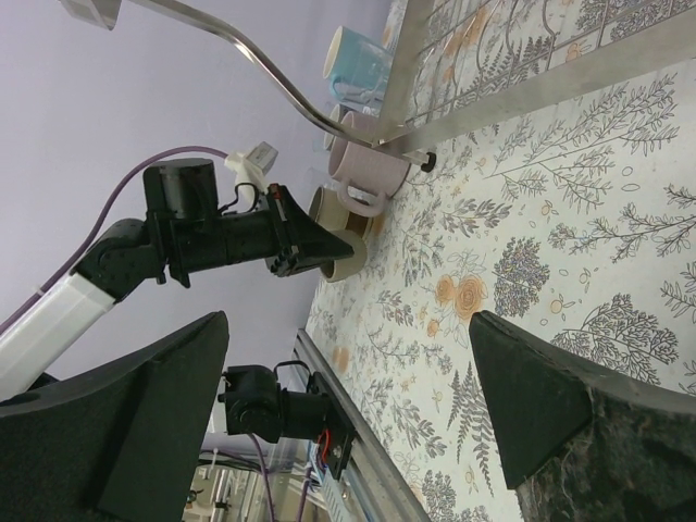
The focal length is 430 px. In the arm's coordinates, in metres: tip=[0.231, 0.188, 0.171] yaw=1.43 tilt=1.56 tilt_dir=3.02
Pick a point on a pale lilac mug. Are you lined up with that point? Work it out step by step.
Pale lilac mug: at (365, 169)
Where the gripper would land if lowered vertically: (672, 389)
Error right in the image ≈ -0.190 m
Error up in the image ≈ 0.352 m
Image right, in the arm's axes = (cos(yaw), sin(yaw)) = (cos(1.43), sin(1.43)) = (0.140, 0.990)
Image up, in the arm's axes = (-sin(yaw), cos(yaw)) = (-0.990, 0.140)
Move = error right * image right + error up * image up = -0.190 * (0.140, 0.990) + 0.352 * (-0.990, 0.140) = (-0.375, -0.139) m
Target = tip + move = (0.231, 0.188) + (-0.375, -0.139) = (-0.144, 0.049) m
Length of the move = sqrt((-0.375)^2 + (-0.139)^2) = 0.400 m
Lined up (within 0.02 m)? 0.400 >= 0.02, so no
